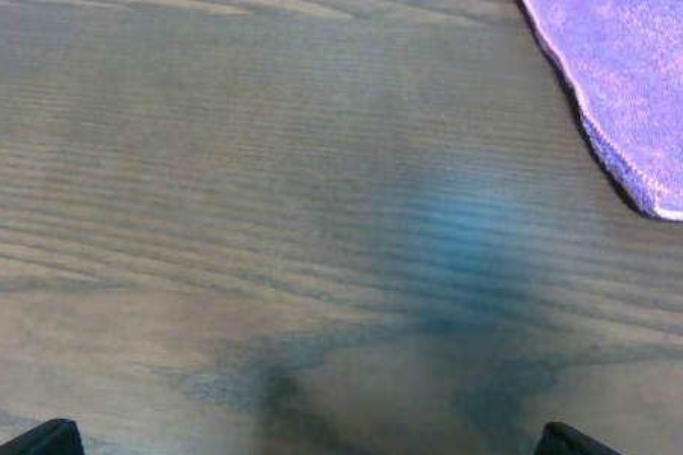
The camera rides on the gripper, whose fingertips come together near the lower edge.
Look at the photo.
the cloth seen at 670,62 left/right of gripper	right
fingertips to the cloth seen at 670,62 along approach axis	0.201 metres
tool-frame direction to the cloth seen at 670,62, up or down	up
